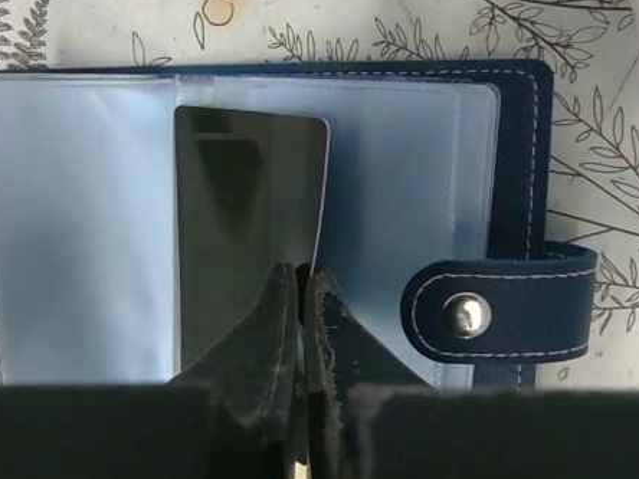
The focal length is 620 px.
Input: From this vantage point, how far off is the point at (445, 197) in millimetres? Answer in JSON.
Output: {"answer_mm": 134}
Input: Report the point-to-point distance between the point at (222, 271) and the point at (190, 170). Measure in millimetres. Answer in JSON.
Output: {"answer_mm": 28}
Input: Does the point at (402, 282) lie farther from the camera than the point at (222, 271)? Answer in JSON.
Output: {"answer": false}
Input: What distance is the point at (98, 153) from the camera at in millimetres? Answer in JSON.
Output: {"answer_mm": 165}
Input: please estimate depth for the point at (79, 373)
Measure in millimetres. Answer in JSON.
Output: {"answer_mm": 177}
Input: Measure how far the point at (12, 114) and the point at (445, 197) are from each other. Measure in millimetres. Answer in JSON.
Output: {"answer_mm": 110}
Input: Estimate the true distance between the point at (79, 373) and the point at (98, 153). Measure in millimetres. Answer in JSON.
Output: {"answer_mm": 63}
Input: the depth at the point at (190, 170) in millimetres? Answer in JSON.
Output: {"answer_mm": 162}
